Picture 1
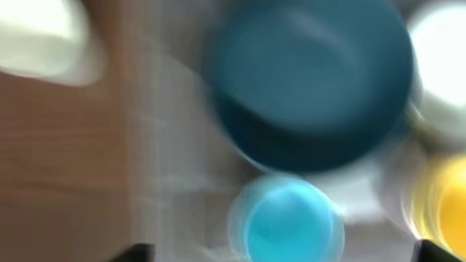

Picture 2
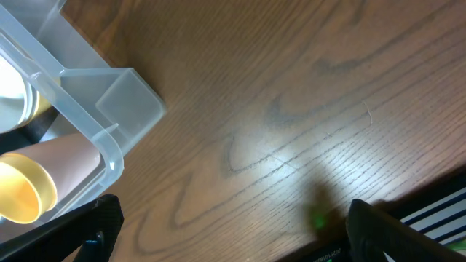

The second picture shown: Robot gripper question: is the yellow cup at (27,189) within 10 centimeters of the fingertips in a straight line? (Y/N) N
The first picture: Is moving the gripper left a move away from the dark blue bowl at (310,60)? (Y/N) Y
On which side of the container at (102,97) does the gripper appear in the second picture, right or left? right
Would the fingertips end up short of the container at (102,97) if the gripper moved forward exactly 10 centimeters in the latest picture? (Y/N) Y
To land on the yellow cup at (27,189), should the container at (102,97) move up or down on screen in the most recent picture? down
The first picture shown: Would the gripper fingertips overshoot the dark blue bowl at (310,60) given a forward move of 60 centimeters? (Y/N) Y
